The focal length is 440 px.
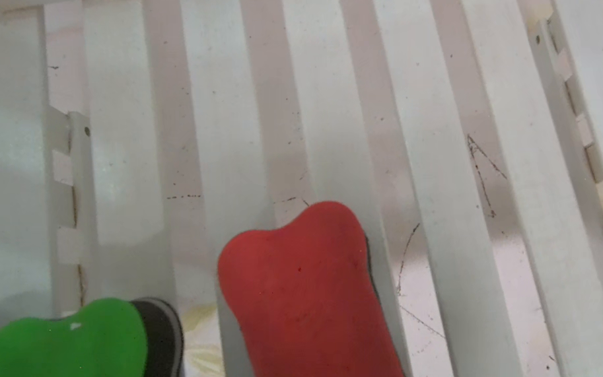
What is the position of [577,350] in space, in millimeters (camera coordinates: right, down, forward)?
(79, 44, 114)

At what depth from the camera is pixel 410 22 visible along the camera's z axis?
142mm

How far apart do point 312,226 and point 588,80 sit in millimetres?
101

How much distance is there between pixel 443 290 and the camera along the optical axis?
123 millimetres

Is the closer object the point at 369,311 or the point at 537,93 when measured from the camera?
the point at 369,311

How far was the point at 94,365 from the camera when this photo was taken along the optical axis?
11.7 cm

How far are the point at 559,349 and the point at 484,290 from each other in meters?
0.027

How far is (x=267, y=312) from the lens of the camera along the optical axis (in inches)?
4.42

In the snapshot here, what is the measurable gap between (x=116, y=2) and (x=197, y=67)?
0.111ft

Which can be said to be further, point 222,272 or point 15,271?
point 15,271

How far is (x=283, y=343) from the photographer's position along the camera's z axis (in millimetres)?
110

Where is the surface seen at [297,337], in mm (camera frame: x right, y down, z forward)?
(0, 33, 110)

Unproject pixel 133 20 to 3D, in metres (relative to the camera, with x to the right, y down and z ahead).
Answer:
(-0.051, -0.050, 0.157)

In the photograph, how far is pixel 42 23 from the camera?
0.164 metres

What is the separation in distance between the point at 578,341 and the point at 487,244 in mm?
37

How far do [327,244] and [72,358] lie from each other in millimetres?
63

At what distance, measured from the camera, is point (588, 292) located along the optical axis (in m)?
0.117

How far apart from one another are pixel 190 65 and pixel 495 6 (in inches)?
3.98

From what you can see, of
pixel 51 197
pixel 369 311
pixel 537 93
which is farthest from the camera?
pixel 51 197

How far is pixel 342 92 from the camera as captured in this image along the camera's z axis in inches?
5.56

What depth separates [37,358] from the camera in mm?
120

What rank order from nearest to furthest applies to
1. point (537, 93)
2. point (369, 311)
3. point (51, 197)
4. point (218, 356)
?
1. point (369, 311)
2. point (537, 93)
3. point (51, 197)
4. point (218, 356)

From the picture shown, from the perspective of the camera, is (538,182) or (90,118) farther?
(90,118)
